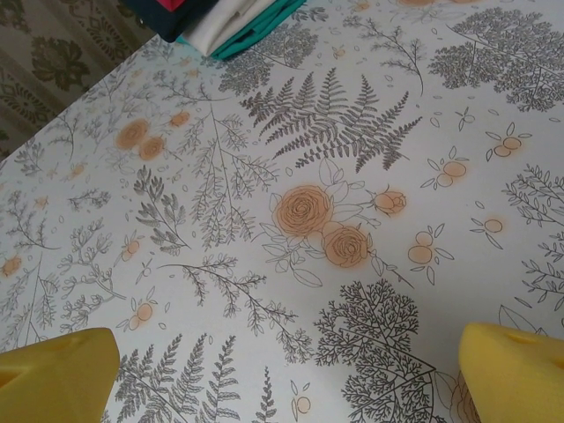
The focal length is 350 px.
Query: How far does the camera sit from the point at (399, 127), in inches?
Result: Approximately 9.5 in.
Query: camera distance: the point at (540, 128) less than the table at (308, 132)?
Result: yes
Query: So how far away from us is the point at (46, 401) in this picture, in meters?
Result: It's about 0.068 m away.
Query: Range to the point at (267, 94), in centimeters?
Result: I'd estimate 30.8 cm.
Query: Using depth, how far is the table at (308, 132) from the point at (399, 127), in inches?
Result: Roughly 2.7 in in a straight line.
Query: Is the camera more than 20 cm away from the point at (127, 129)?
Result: yes
